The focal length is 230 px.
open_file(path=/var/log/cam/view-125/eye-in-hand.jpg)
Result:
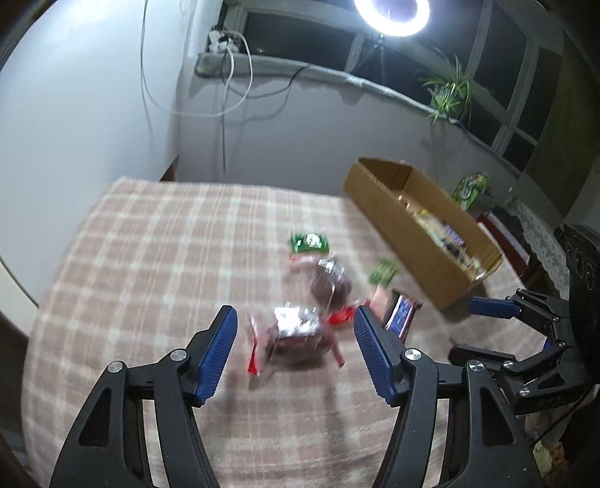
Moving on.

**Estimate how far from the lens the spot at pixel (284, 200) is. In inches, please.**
Approximately 12.4 inches.

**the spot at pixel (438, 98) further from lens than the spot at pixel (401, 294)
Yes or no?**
Yes.

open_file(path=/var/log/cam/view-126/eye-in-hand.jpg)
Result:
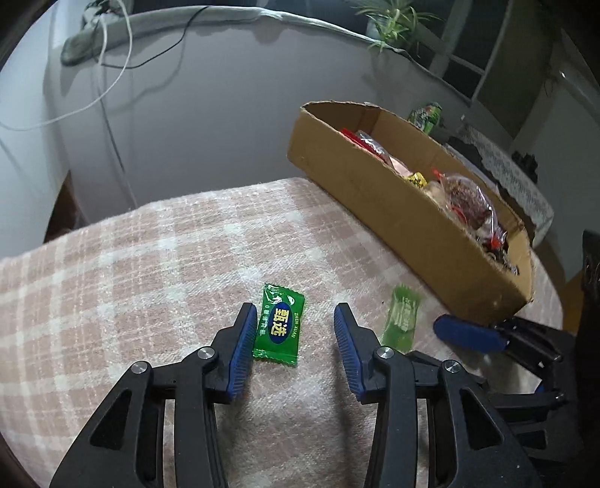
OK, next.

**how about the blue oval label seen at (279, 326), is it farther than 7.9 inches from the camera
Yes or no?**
No.

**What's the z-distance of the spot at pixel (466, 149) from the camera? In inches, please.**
Approximately 32.5 inches.

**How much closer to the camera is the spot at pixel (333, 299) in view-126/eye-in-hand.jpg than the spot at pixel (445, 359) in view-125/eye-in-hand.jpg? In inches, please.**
1.8 inches.

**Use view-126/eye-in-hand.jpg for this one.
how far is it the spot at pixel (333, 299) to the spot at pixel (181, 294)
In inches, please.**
Approximately 3.6 inches.

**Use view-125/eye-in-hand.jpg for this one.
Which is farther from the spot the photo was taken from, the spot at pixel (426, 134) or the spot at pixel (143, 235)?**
The spot at pixel (426, 134).

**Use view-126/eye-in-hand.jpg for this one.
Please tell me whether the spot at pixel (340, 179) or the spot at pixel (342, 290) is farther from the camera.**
The spot at pixel (340, 179).

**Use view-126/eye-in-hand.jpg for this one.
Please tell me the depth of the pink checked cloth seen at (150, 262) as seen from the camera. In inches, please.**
Approximately 4.9 inches.

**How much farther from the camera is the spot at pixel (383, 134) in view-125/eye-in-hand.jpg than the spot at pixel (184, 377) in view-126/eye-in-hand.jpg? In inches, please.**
23.0 inches.

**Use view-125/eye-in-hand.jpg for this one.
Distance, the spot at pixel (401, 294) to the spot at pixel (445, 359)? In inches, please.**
Approximately 3.6 inches.

